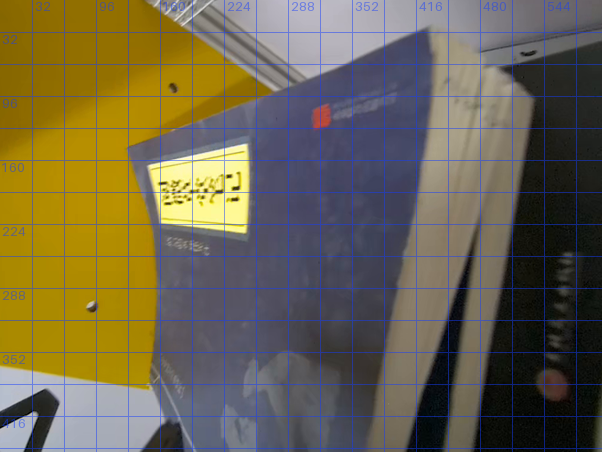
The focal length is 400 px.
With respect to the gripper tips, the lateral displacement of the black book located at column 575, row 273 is 7.2cm to the right.
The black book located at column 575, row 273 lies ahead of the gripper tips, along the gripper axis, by 1.5cm.
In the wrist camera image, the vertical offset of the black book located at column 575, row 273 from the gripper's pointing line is 3.4cm up.
